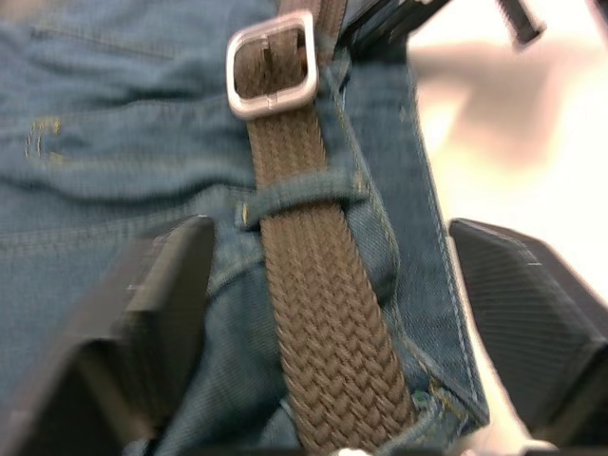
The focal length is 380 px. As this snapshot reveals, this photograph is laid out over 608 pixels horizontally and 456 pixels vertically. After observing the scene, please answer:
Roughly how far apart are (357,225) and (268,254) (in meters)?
0.04

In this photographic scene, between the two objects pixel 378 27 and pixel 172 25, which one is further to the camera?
pixel 172 25

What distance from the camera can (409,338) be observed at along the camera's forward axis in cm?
13.6

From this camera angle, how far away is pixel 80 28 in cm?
28.0

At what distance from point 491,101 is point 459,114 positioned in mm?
25

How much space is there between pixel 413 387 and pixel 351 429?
0.100 ft

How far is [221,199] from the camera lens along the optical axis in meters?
0.18

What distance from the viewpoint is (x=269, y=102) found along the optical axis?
179mm

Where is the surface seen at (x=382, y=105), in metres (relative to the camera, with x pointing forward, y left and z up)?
(0.205, -0.043, 0.066)

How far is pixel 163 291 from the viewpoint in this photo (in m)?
0.06

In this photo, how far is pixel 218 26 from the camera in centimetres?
27.7

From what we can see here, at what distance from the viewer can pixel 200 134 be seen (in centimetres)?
20.1

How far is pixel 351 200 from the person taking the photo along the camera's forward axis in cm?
15.5

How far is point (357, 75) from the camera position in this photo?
0.709 ft

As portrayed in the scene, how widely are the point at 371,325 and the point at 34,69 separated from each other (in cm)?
27.9

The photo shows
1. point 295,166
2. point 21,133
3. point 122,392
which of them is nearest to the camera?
point 122,392

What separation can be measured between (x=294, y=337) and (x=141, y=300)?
0.226ft

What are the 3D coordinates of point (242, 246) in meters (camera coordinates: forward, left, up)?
(0.155, 0.025, -0.008)

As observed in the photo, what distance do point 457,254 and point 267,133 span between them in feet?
0.37

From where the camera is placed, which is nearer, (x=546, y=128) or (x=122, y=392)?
(x=122, y=392)

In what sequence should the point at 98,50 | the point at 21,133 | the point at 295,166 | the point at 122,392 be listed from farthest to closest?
the point at 98,50, the point at 21,133, the point at 295,166, the point at 122,392

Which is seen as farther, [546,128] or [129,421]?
[546,128]

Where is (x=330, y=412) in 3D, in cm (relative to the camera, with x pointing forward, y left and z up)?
(10.5, -0.7, -5.2)
